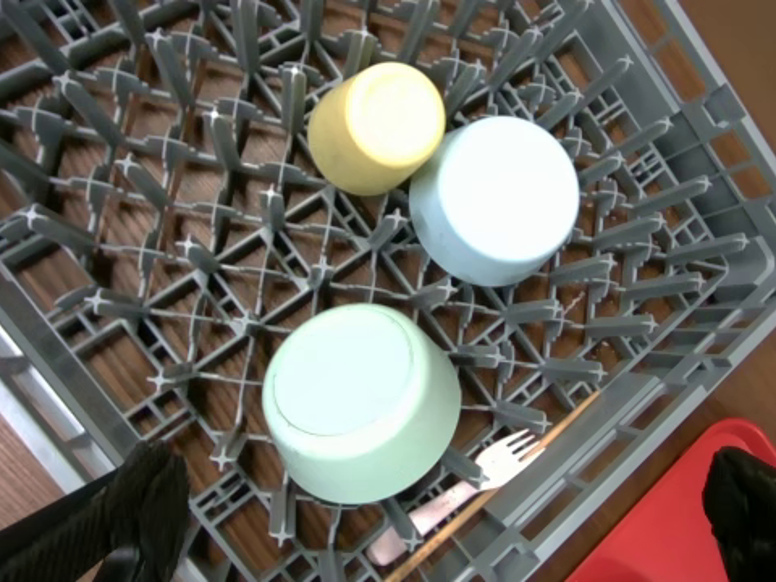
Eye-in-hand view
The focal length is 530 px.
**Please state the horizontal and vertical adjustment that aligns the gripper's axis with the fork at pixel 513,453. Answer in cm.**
4.5 to the right, 17.6 down

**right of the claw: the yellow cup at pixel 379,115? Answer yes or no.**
No.

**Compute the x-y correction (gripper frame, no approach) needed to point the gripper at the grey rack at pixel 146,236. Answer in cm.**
20.2 to the left, 4.9 down

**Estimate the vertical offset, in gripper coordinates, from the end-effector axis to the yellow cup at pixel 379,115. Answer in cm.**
3.3 up

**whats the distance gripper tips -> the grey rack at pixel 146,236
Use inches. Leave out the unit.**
13.1

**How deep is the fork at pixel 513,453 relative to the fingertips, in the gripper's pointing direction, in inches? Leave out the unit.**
7.6

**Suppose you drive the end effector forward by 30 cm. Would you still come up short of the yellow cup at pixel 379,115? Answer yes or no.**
No.

